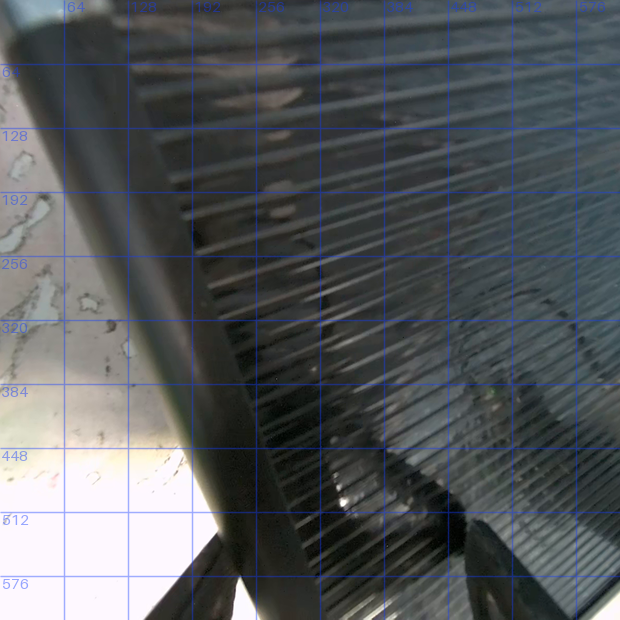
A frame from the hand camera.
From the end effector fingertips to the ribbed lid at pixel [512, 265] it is 7.3cm.
